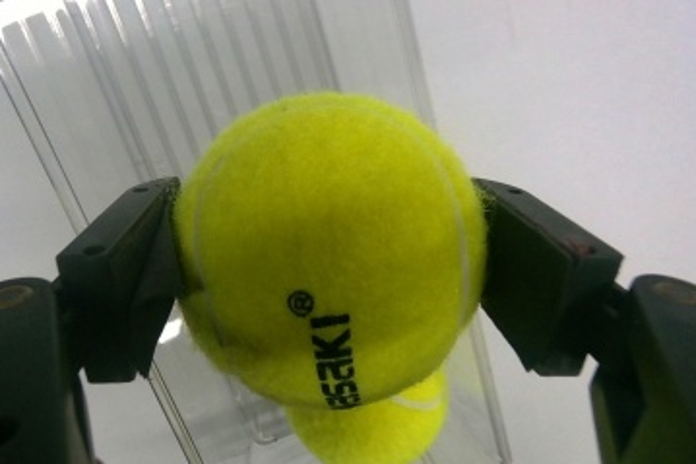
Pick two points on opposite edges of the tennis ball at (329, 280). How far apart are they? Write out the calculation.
Physical size ≈ 6.1 cm
Edge pixels: (329, 94), (329, 406)
Size in pixels = 406 − 94 = 312 px
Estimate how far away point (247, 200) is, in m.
0.073
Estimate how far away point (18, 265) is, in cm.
17.4
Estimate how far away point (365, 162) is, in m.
0.073
